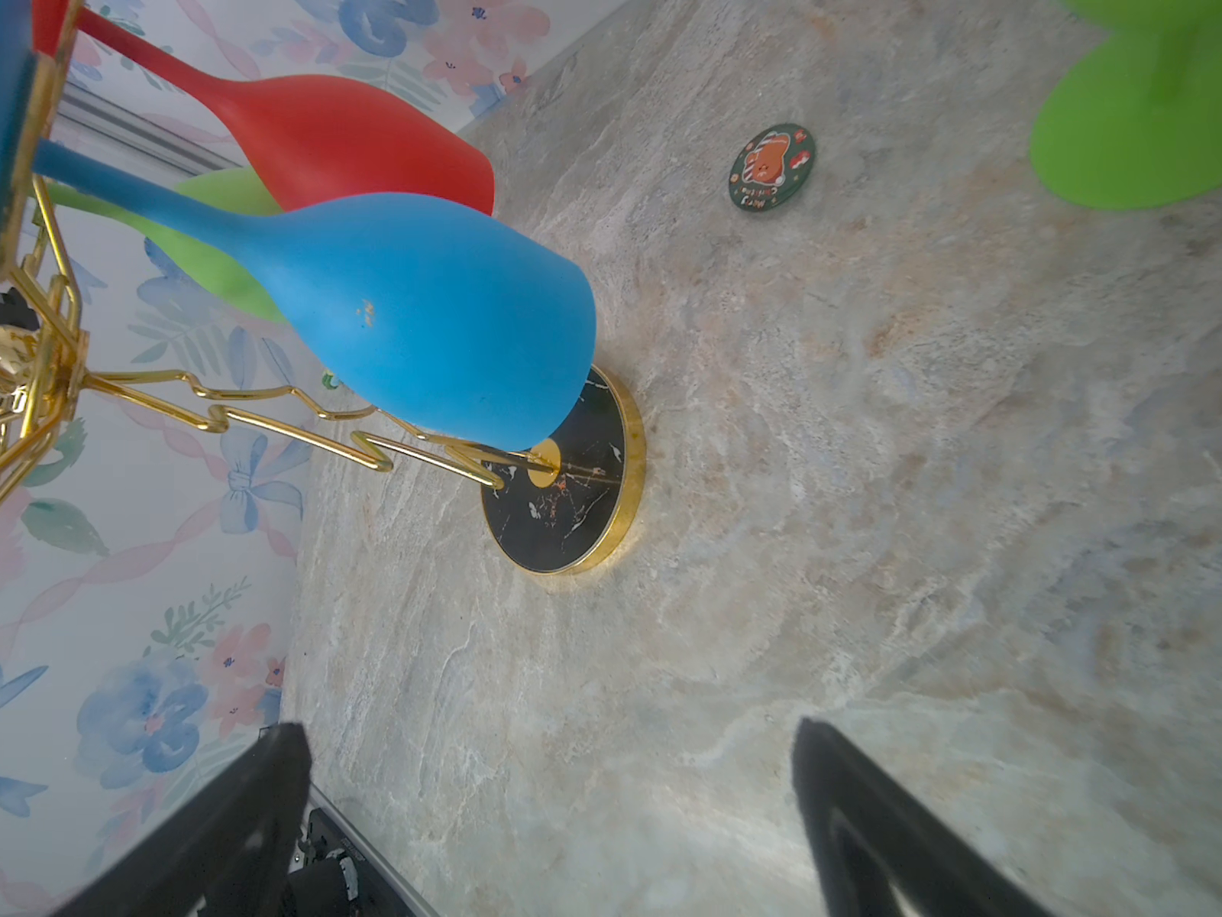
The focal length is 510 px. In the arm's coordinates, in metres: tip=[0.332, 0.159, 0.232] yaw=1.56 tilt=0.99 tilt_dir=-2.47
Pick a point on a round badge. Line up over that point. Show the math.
Round badge: at (775, 160)
Going straight down, the gripper lands at: (853, 650)
Error right in the picture ≈ -0.005 m
Error up in the picture ≈ 0.258 m
Picture right, in the arm's axes = (cos(yaw), sin(yaw)) = (cos(1.56), sin(1.56)) = (0.011, 1.000)
Picture up, in the arm's axes = (-sin(yaw), cos(yaw)) = (-1.000, 0.011)
Move = error right × picture right + error up × picture up = -0.005 × (0.011, 1.000) + 0.258 × (-1.000, 0.011) = (-0.258, -0.002) m
Target = tip + move = (0.332, 0.159) + (-0.258, -0.002) = (0.074, 0.157) m
Distance to move = √((-0.258)² + (-0.002)²) = 0.258 m
Already lined up (within 0.02 m)? 0.258 ≥ 0.02, so no
